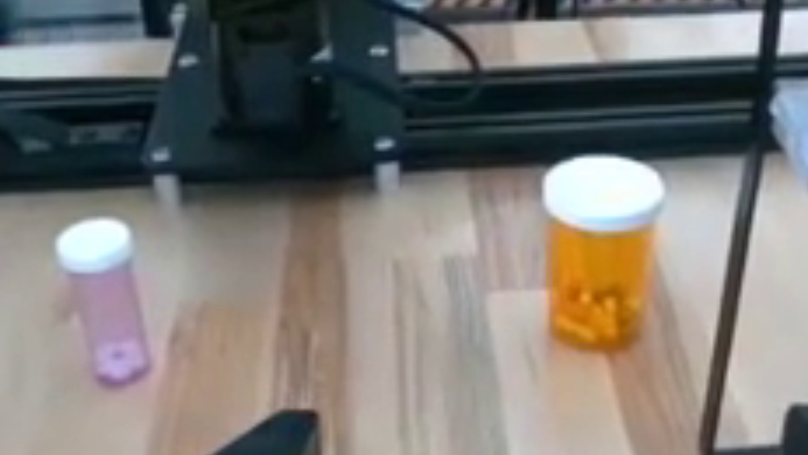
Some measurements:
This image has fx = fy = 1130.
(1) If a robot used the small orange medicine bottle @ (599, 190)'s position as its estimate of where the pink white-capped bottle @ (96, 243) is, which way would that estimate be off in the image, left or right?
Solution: Right.
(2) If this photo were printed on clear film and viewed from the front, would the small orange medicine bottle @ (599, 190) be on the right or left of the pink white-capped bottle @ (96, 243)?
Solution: Right.
